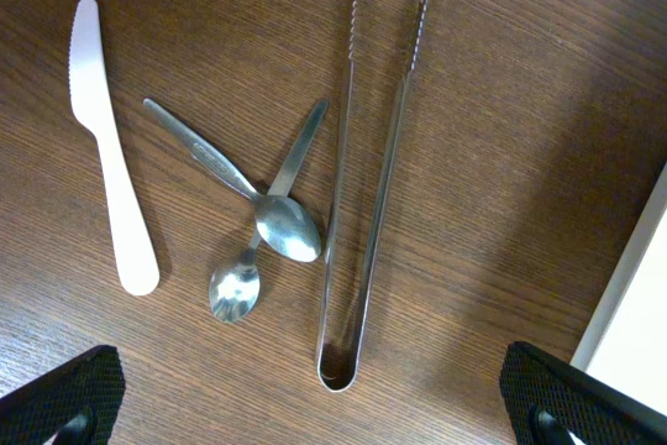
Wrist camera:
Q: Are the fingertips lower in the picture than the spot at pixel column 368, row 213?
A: yes
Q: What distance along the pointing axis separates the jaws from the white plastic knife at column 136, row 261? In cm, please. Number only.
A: 12.1
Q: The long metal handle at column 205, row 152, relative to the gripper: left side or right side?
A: left
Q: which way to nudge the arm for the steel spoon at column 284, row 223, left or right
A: left
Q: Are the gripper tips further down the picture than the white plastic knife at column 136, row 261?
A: yes
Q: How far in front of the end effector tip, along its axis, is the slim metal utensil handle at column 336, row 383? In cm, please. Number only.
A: 9.6
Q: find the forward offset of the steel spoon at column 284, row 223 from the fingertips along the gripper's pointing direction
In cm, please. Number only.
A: 12.8
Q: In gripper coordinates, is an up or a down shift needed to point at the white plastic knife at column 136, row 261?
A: down
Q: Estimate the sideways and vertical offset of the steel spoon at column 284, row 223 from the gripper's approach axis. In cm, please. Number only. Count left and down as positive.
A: [1.6, 2.5]
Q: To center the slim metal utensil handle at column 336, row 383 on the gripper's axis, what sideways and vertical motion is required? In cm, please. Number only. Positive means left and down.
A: [-1.3, 11.2]
